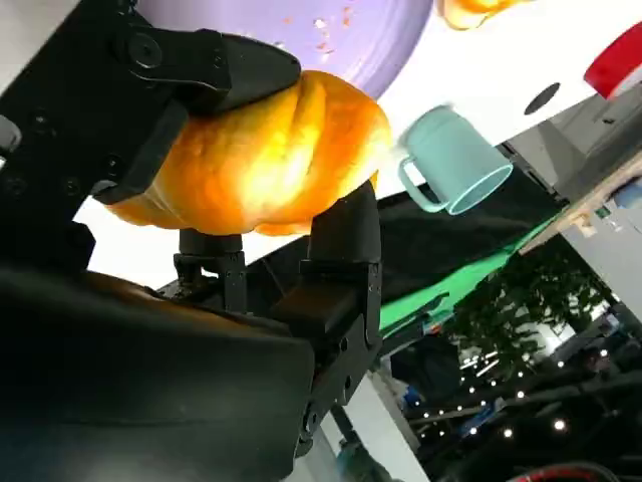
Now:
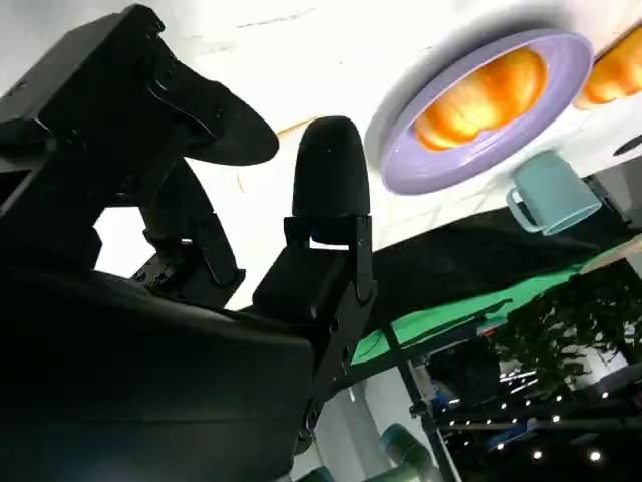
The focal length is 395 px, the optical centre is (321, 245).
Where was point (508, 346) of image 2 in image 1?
[465, 334]
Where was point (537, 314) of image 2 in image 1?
[488, 299]
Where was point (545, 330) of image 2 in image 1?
[498, 313]
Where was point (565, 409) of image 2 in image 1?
[527, 384]
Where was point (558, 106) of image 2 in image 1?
[417, 20]
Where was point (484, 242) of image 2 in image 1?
[406, 234]
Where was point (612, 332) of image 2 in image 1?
[558, 306]
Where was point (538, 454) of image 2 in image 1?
[508, 432]
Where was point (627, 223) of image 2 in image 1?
[553, 195]
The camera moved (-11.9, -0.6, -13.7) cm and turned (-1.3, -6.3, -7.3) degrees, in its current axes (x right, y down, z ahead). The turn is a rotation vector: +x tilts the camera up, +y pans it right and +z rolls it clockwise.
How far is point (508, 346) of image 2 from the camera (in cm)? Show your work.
Match in image 1: (465, 334)
Lens distortion: small
With the camera's turn undone = (465, 334) rotated by (1.3, 6.3, 7.3) degrees = (503, 350)
Shift in x = 503 - 508 = -5 px, too small to triangulate
Estimated depth: about 392.3 cm
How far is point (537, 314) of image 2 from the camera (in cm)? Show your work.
Match in image 1: (488, 299)
Lens distortion: small
With the camera's turn undone = (488, 299) rotated by (1.3, 6.3, 7.3) degrees = (533, 317)
Shift in x = 533 - 537 = -4 px, too small to triangulate
Estimated depth: about 393.7 cm
